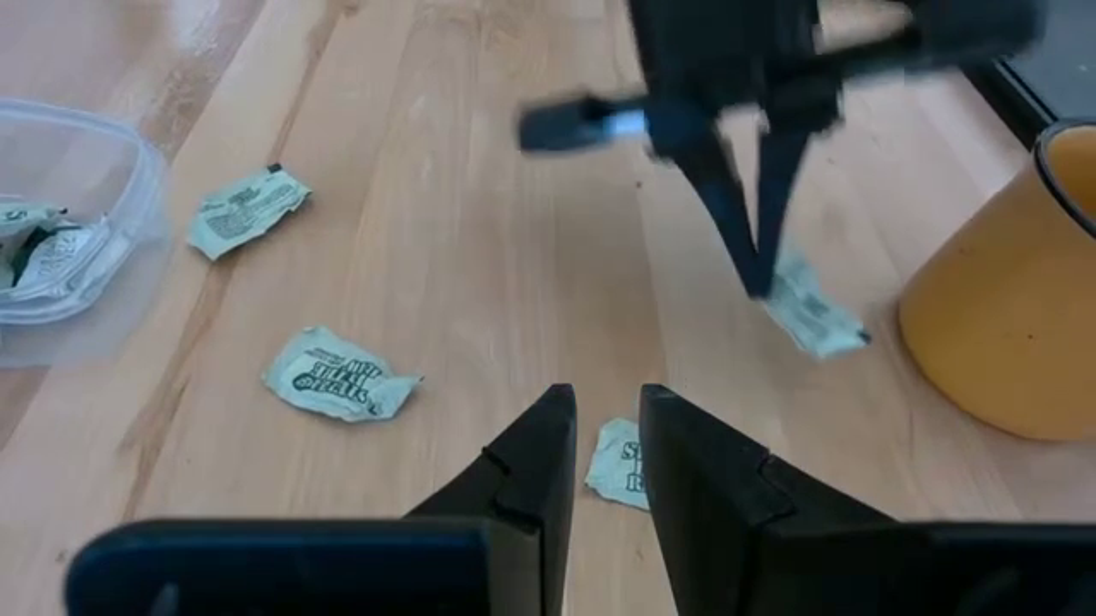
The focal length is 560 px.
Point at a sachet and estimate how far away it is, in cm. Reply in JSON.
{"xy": [814, 317], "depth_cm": 22.1}
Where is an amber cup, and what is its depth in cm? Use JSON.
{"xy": [1019, 308], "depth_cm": 20.8}
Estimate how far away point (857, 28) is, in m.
0.469
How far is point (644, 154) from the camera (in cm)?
32.1
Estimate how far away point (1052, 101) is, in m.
0.404
